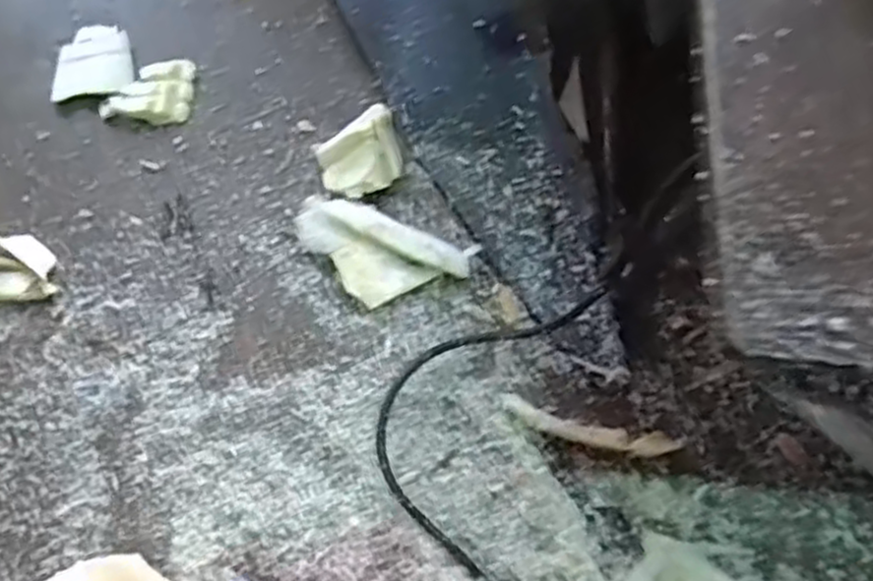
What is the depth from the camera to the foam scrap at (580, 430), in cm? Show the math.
Edges: (502, 405), (678, 450)
Actual size parallel to the image plane ≈ 11.8 cm
Apparent size = sqrt((678 - 502)^2 + (450 - 405)^2) = 182 px
Focal length ≈ 780 px
Depth = focal length * actual size / apparent size = 780 * 11.8 / 182 = 50.6 cm
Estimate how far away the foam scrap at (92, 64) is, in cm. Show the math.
Edges: (55, 70), (134, 70)
Actual size parallel to the image plane ≈ 6.4 cm
Apparent size = 134 - 55 = 79 px
Depth = focal length * actual size / apparent size = 780 * 6.4 / 79 = 63.2 cm
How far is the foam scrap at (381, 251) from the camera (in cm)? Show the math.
Edges: (302, 203), (465, 278)
Actual size parallel to the image plane ≈ 12.8 cm
Apparent size = sqrt((465 - 302)^2 + (278 - 203)^2) = 179 px
Depth = focal length * actual size / apparent size = 780 * 12.8 / 179 = 55.8 cm
